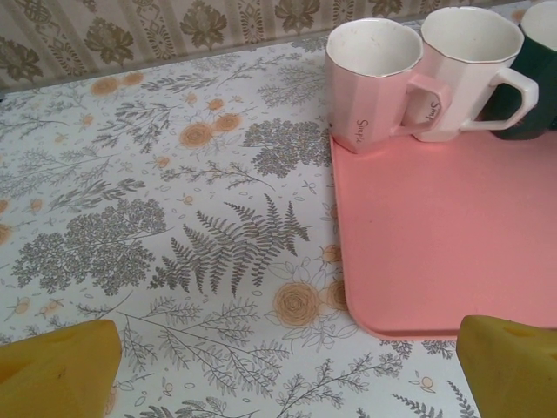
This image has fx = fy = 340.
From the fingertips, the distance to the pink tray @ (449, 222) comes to 277 mm.
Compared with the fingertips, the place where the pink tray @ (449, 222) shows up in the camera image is higher.
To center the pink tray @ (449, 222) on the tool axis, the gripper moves 157 mm right and 79 mm down.
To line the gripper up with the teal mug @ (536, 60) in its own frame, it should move 213 mm right and 61 mm up.
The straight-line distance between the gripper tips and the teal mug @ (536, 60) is 327 mm.
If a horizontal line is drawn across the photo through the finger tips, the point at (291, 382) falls below it.
